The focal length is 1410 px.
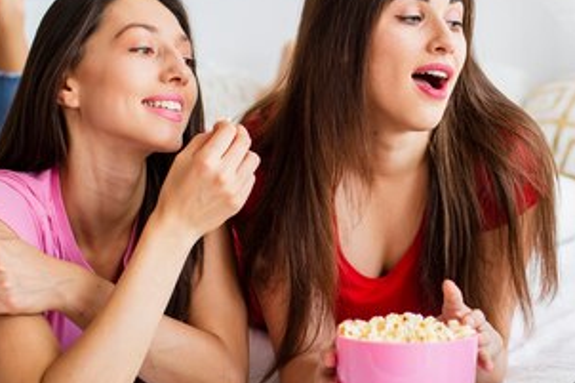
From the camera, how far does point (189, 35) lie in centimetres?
154

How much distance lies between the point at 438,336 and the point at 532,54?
5.86 ft

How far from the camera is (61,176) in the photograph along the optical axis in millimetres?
1514

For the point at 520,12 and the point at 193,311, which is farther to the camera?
the point at 520,12

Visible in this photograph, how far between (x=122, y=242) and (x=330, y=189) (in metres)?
0.23

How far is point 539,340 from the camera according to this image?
1.67m

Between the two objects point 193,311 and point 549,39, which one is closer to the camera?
point 193,311

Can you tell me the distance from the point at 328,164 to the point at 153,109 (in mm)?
200

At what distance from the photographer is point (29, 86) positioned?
1.50 metres

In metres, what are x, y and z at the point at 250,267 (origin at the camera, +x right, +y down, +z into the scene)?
(-0.04, 0.08, 1.53)

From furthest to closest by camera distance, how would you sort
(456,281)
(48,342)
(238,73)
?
(238,73), (456,281), (48,342)

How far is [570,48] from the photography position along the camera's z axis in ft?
9.29

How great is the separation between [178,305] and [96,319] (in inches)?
8.8

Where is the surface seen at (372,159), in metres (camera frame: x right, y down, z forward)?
(0.09, -0.04, 1.55)

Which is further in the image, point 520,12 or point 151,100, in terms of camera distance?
point 520,12

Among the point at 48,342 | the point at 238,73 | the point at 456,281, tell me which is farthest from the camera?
the point at 238,73

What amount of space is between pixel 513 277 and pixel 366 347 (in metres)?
0.44

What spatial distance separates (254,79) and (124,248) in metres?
1.25

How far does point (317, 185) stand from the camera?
1.50m

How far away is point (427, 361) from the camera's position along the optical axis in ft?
3.69

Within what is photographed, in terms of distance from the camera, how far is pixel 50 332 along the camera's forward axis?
133cm

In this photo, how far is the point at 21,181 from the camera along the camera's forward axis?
1453 millimetres

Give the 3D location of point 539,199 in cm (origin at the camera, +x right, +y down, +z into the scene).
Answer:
(28, 1, 156)
